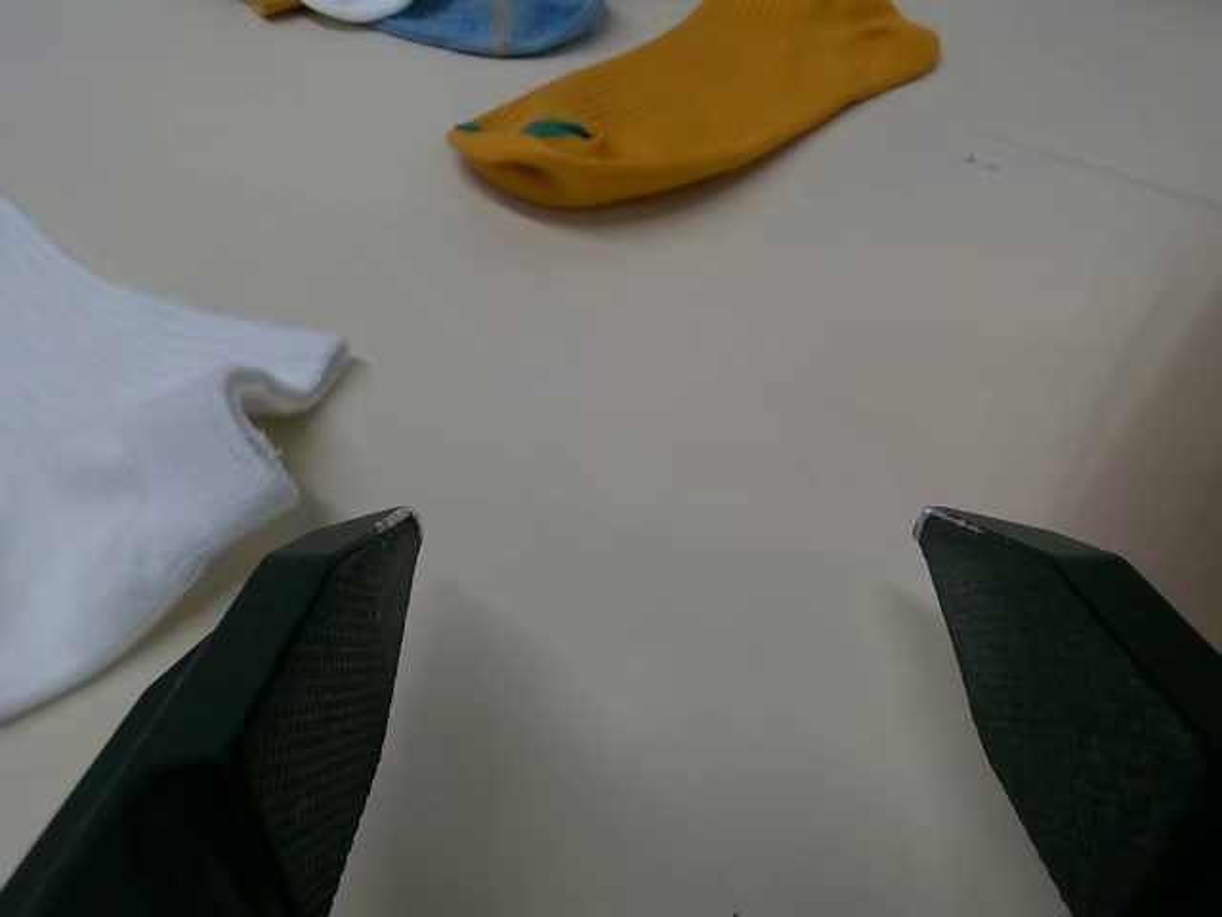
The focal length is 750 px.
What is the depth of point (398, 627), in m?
0.094
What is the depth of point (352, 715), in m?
0.075
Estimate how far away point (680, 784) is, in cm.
10.1
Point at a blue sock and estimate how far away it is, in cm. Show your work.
Location: (472, 27)
Endpoints: (373, 28), (592, 28)
Span in pixels = 592 - 373 = 219 px
True span ≈ 8.3 cm
Distance = focal length * true span / span in pixels = 750 * 8.3 / 219 = 28.4 cm
